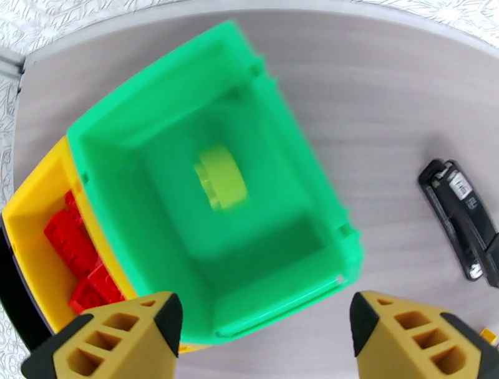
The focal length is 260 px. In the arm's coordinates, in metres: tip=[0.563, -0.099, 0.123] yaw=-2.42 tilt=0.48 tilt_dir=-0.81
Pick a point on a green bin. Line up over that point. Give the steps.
Green bin: pixel (142, 212)
Where the gripper would land: (260, 251)
Offset right in the image ~ -0.079 m
Offset up in the image ~ 0.032 m
Image right, in the arm's axes = (cos(yaw), sin(yaw)) = (cos(-2.42), sin(-2.42)) = (-0.751, -0.661)
Image up, in the arm's axes = (-sin(yaw), cos(yaw)) = (0.661, -0.751)
Move = offset right * image right + offset up * image up = -0.079 * (-0.751, -0.661) + 0.032 * (0.661, -0.751) = (0.080, 0.028) m
New position = tip + move = (0.563, -0.099) + (0.080, 0.028) = (0.643, -0.071) m
Length of the move = sqrt(0.080**2 + 0.028**2) = 0.085 m
Lined up already (within 0.02 m)? 0.085 >= 0.02, so no
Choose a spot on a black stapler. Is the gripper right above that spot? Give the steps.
Black stapler: pixel (457, 218)
Where the gripper would land: (260, 251)
Offset right in the image ~ 0.166 m
Offset up in the image ~ 0.023 m
Image right, in the arm's axes = (cos(yaw), sin(yaw)) = (cos(-2.42), sin(-2.42)) = (-0.751, -0.661)
Image up, in the arm's axes = (-sin(yaw), cos(yaw)) = (0.661, -0.751)
Move = offset right * image right + offset up * image up = 0.166 * (-0.751, -0.661) + 0.023 * (0.661, -0.751) = (-0.109, -0.127) m
New position = tip + move = (0.563, -0.099) + (-0.109, -0.127) = (0.454, -0.226) m
Length of the move = sqrt((-0.109)**2 + (-0.127)**2) = 0.167 m
Lined up (within 0.02 m)? 0.167 >= 0.02, so no
